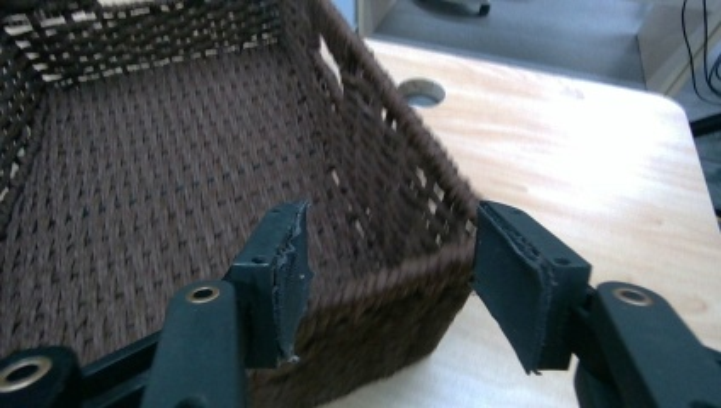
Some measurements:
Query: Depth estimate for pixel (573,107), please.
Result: 35.9 centimetres.
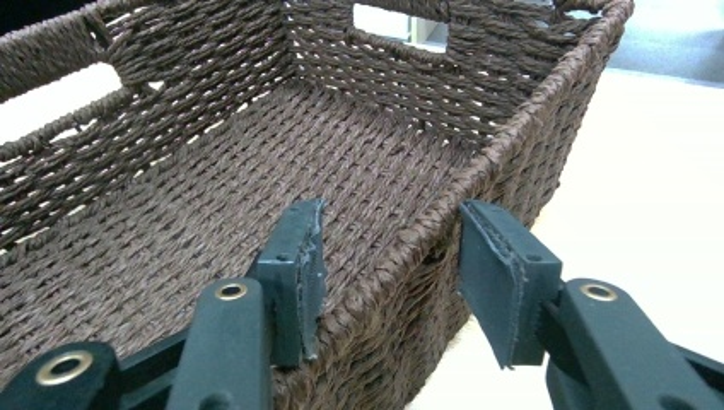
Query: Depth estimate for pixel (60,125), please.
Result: 25.0 centimetres.
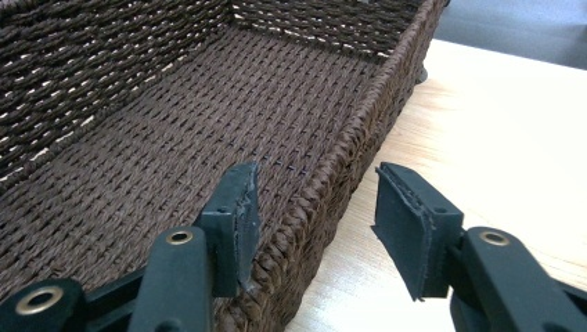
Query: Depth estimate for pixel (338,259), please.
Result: 21.1 centimetres.
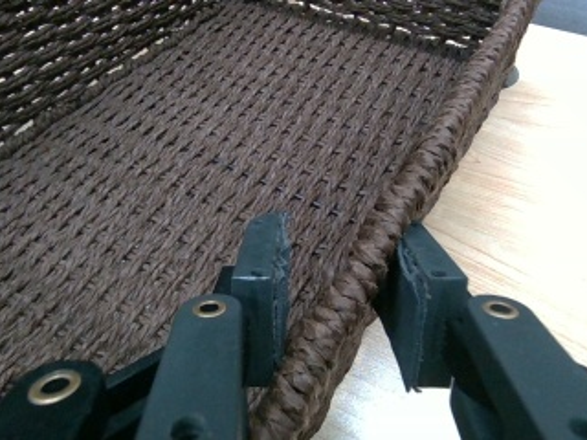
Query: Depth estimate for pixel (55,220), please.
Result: 21.5 centimetres.
